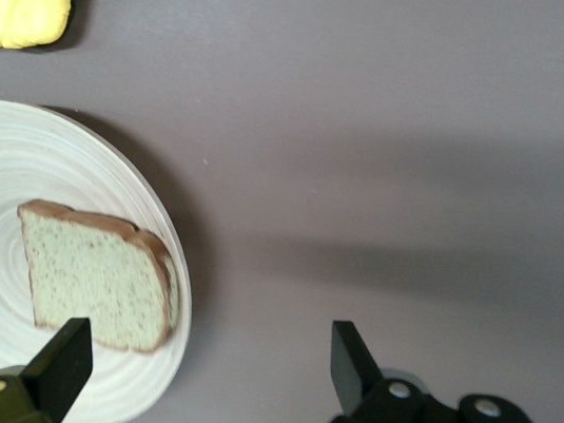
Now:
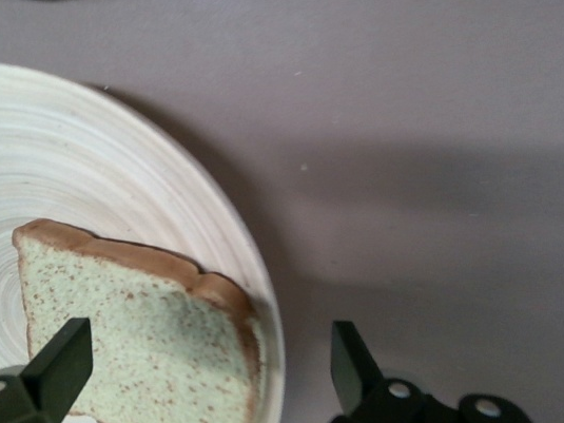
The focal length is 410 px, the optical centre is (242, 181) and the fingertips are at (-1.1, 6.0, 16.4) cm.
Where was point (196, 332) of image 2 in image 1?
[131, 266]
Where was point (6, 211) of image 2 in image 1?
[13, 194]
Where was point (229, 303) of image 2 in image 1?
[148, 247]
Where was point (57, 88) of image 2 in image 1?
[41, 115]
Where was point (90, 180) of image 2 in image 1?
[65, 172]
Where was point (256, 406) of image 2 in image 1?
[170, 313]
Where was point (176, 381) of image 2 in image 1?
[122, 299]
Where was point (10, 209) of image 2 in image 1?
[15, 193]
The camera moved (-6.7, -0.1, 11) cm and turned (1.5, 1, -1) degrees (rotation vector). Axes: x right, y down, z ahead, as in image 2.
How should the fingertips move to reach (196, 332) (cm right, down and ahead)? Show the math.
Same point in image 1: (131, 266)
Lens distortion: small
Corrected for the turn = (131, 266) rotated by (-1.5, -1, 1) degrees = (121, 276)
Parallax in x = 121 − 196 = -75 px
Pixels from centre = 121 − 242 = -121 px
Depth = (focal length × move right − pixels from centre × move ahead) / parallax = (410 × (-6.7) − (-121) × 11) / (-75) = (-2747 − (-1331)) / (-75) = -1416 / (-75) = 18.9 cm
Right of the camera = (x − centre x) × depth / focal length = (196 − 242) × 18.9 / 410 = -2.1 cm
Down from the camera = (y − centre y) × depth / focal length = (332 − 181) × 18.9 / 410 = 7.0 cm
Offset = (right, down, depth) − fingertips = (-2.1, 7.0, 18.9) − (-1.1, 6.0, 16.4) = (-1.0, 1.0, 2.5) cm
Between the fingers? no
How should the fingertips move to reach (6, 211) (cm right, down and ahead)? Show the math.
Same point in image 1: (13, 194)
Lens distortion: small, but the parallax is too slight for a reliable depth
Depth by eye ≈ 23.4 cm
Right of the camera ≈ -13.6 cm
Down from the camera ≈ 1.8 cm
Offset = (right, down, depth) − fingertips = (-13.6, 1.8, 23.4) − (-1.1, 6.0, 16.4) = (-12.5, -4.2, 7.0) cm
Between the fingers? no
